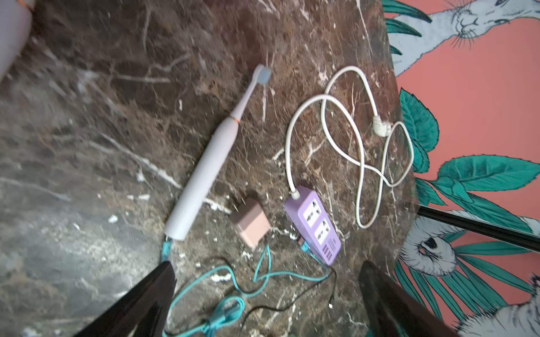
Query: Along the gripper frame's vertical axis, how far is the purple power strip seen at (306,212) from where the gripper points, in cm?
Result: down by 11 centimeters
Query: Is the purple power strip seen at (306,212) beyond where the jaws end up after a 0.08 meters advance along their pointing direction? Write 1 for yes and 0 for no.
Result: 1
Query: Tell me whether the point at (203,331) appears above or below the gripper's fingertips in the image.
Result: below
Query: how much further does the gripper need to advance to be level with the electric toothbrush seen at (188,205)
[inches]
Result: 4 inches
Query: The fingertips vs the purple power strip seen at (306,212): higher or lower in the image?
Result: lower
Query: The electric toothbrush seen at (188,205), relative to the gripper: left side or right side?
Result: left
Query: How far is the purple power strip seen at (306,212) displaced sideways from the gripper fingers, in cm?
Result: right by 7 centimeters
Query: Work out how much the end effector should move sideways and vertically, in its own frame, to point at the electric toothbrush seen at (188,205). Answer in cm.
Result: left by 8 centimeters, then down by 4 centimeters
